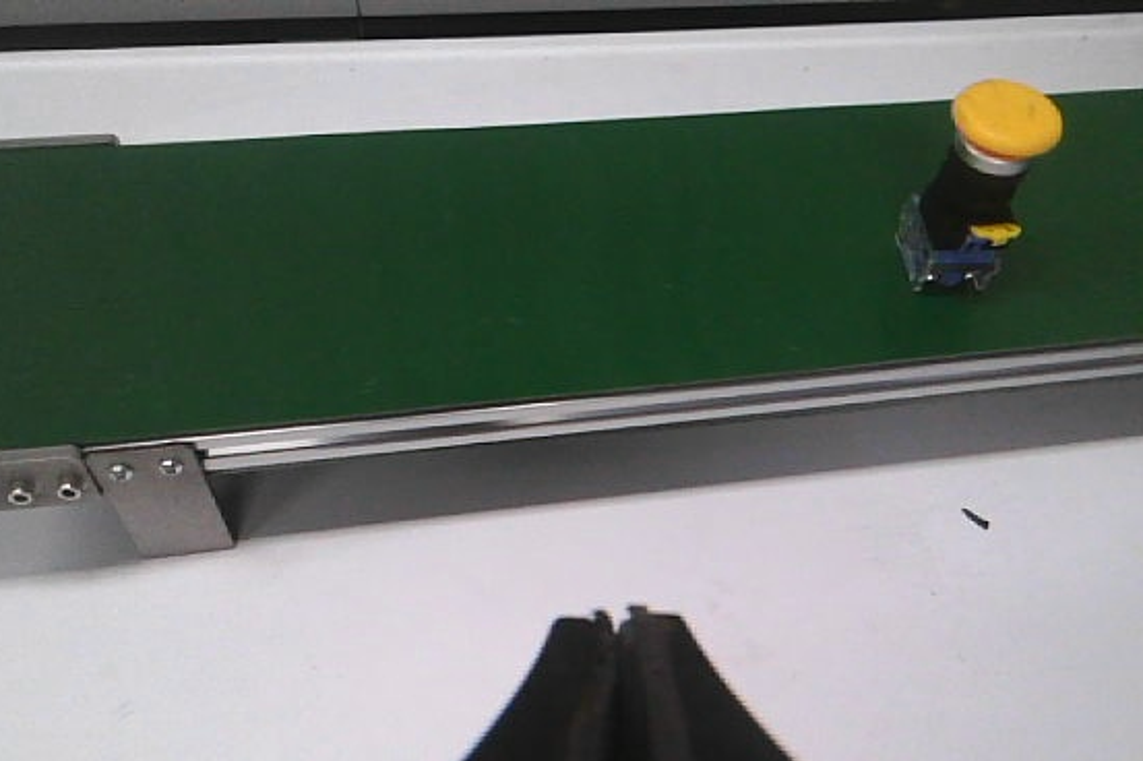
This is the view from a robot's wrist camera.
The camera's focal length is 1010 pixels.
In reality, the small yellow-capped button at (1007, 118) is 3.6cm wide.
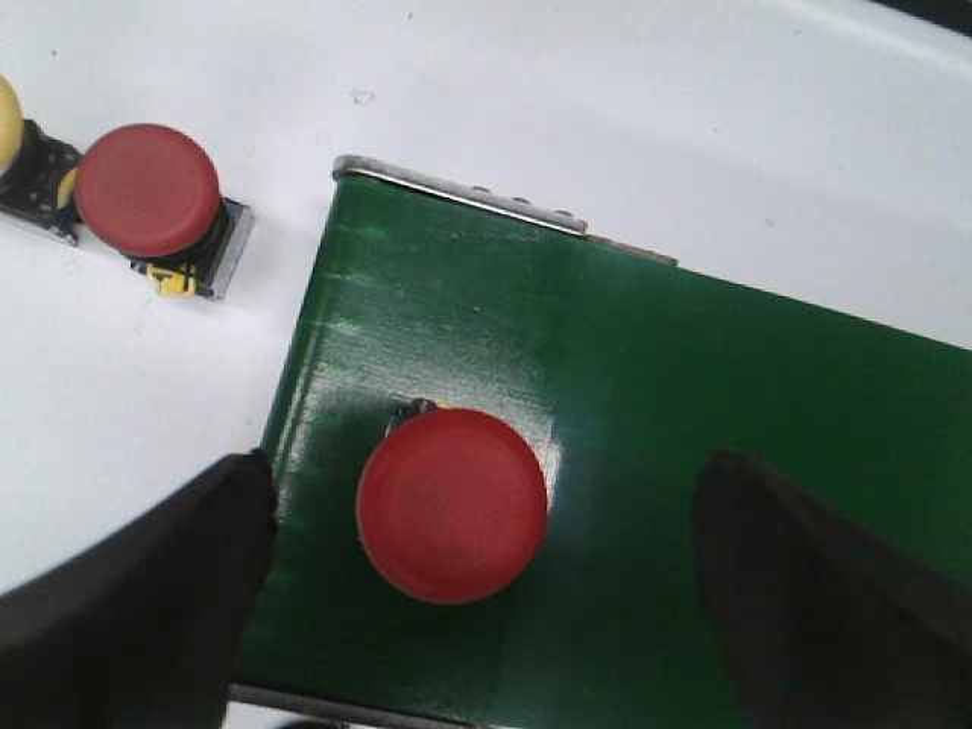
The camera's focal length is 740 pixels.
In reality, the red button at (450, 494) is 4.1cm wide.
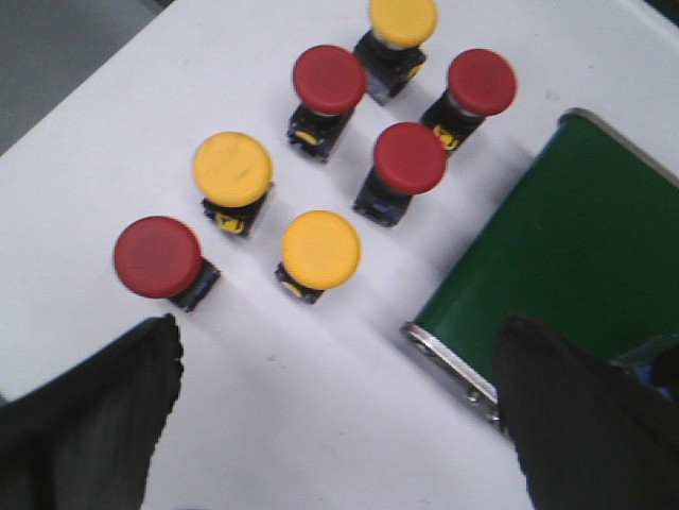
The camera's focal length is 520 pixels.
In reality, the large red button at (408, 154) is 3.7cm wide.
